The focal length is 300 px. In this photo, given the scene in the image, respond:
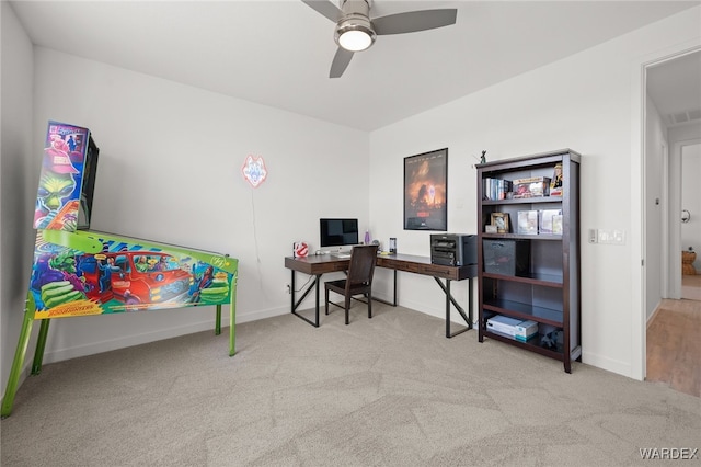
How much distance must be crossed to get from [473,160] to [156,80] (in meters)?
3.54

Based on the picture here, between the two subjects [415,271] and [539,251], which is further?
[415,271]

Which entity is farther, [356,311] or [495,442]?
[356,311]

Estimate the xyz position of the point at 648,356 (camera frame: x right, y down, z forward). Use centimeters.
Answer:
(270, 112, 273)

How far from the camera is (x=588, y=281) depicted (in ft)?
8.63

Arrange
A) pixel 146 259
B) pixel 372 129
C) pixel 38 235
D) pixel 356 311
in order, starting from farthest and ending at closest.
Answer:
pixel 372 129 > pixel 356 311 > pixel 146 259 > pixel 38 235

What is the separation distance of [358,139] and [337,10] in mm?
2888

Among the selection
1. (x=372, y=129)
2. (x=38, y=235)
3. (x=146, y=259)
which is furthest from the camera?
(x=372, y=129)

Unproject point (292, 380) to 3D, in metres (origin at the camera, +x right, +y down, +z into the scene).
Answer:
(-0.45, 1.14, 2.34)

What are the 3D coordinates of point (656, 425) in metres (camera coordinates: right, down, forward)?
(1.83, 1.15, 1.80)

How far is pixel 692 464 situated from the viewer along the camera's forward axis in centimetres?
154

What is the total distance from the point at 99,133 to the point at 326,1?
8.17ft

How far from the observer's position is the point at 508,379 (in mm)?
2332

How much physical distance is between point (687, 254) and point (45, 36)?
35.8 ft

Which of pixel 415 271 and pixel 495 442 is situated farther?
pixel 415 271

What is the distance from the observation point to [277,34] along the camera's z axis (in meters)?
2.39

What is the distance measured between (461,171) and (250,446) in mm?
3338

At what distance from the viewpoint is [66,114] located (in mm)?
2697

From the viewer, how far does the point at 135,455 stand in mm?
1590

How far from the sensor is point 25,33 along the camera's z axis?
2373mm

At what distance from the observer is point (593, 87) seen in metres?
2.60

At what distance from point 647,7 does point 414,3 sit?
1.64 metres

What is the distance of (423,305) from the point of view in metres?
4.05
